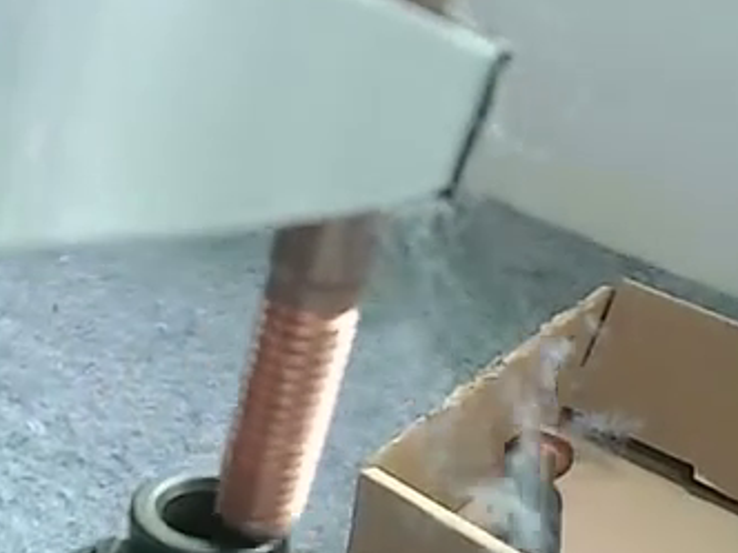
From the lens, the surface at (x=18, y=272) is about 0.42m away.
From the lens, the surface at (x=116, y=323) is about 0.39m away.
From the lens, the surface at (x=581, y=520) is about 0.32m away.
